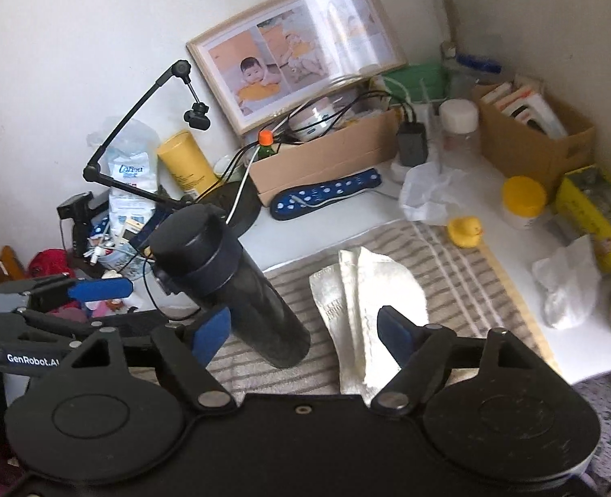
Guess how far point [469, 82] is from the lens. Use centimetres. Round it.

about 41cm

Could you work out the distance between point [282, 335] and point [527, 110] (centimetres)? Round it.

about 45cm

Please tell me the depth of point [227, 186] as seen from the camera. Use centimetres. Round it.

about 60cm

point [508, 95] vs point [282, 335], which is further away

point [508, 95]

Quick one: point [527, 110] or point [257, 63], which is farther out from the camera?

point [257, 63]

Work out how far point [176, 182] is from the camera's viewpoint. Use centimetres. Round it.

about 60cm

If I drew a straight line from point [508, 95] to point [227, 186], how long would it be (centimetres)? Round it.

about 56cm

